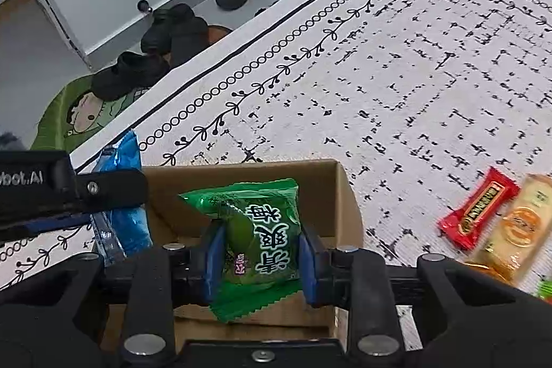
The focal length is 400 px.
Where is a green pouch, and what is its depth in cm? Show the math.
Pixel: (258, 215)
Endpoints: (237, 183), (269, 304)
Size in the image = √((269 - 237)² + (304 - 183)²) = 125 px
Real size ≈ 4.3 cm
Distance = focal length × real size / size in the image = 400 × 4.3 / 125 = 13.8 cm
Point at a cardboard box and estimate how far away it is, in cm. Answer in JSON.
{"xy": [166, 217], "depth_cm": 30.3}
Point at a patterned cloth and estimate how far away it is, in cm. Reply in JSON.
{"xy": [421, 75], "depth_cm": 36.9}
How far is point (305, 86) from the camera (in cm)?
40.3
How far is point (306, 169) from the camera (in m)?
0.231
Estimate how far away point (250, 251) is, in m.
0.125
